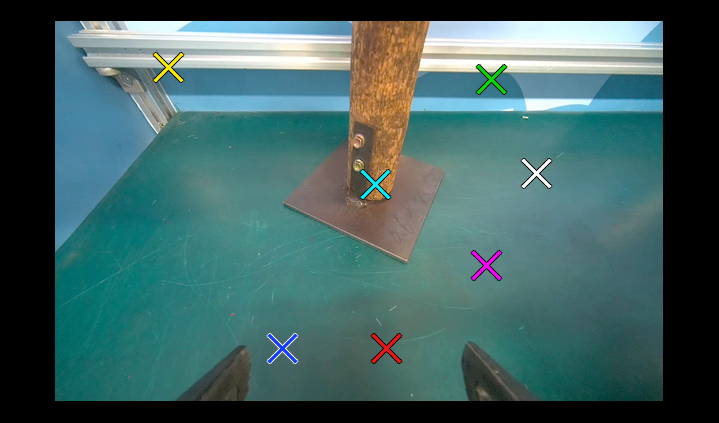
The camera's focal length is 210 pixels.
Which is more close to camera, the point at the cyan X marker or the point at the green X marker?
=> the point at the cyan X marker
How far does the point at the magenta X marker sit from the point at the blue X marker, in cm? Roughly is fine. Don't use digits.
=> eighteen centimetres
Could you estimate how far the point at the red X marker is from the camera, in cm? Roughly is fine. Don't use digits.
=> fifteen centimetres
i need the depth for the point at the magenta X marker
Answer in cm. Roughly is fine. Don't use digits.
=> nineteen centimetres
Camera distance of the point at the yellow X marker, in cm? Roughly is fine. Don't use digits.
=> twenty-eight centimetres
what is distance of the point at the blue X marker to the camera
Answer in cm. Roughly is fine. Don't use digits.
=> fifteen centimetres
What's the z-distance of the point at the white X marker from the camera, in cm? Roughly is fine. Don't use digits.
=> twenty-seven centimetres
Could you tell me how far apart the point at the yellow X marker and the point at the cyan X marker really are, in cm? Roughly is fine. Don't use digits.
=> thirty-two centimetres
